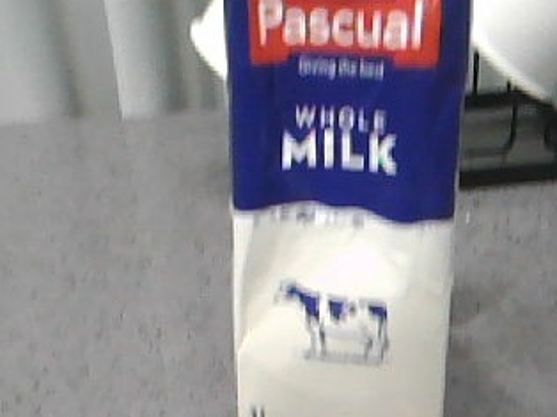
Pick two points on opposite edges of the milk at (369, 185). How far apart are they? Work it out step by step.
Physical size ≈ 6.7 cm
Edges: (233, 185), (455, 185)
Size in the image = 455 − 233 = 222 px
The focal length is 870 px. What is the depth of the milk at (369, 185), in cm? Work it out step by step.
Depth = focal length × physical size / size in the image = 870 × 6.7 / 222 = 26.3 cm
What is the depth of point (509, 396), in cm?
36.5
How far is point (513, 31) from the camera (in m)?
0.468
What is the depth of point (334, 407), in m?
0.297
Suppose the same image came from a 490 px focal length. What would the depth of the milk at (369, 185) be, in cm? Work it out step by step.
Depth = focal length × physical size / size in the image = 490 × 6.7 / 222 = 14.8 cm
